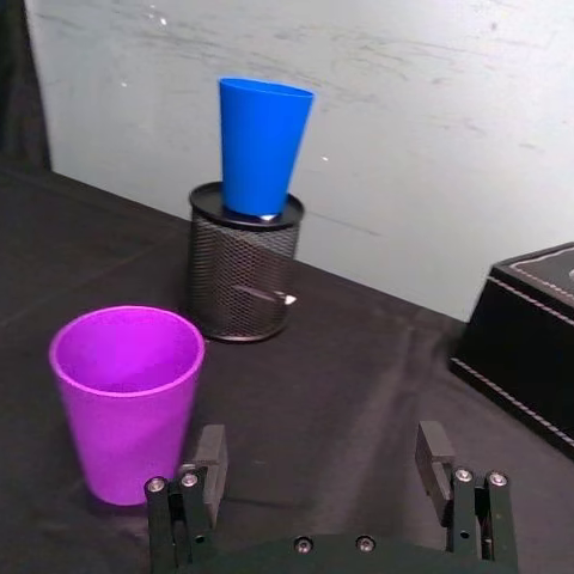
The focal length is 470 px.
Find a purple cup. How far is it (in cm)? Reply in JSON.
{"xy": [127, 364], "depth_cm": 23.7}
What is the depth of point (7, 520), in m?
0.210
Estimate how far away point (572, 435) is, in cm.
30.2
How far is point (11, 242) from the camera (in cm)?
43.0
